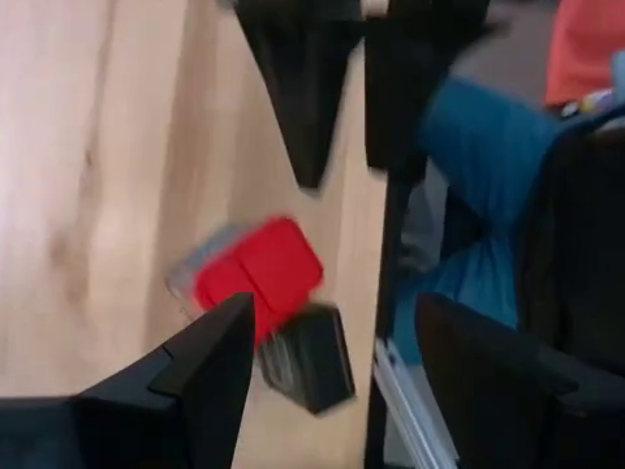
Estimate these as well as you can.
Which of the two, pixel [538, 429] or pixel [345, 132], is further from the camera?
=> pixel [345, 132]
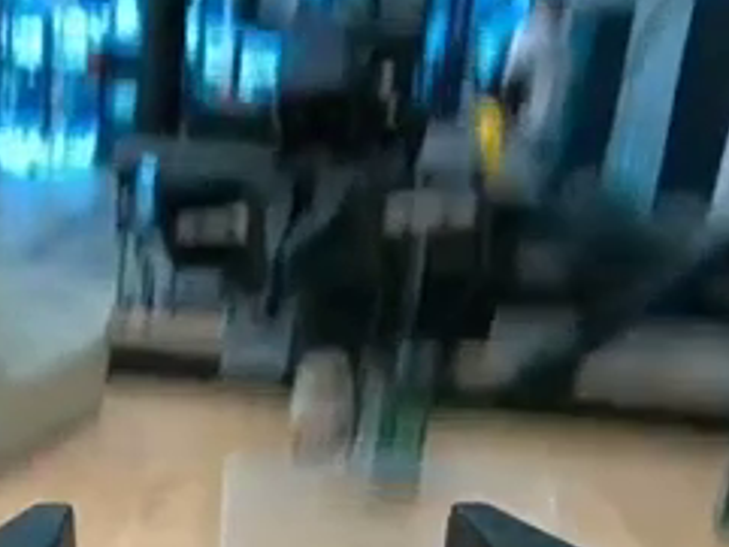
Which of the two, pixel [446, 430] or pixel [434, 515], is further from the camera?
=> pixel [446, 430]
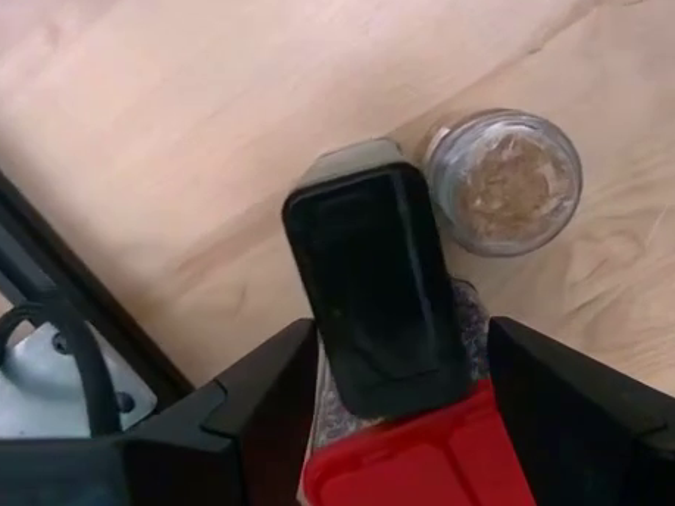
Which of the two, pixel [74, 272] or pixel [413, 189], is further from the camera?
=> pixel [74, 272]
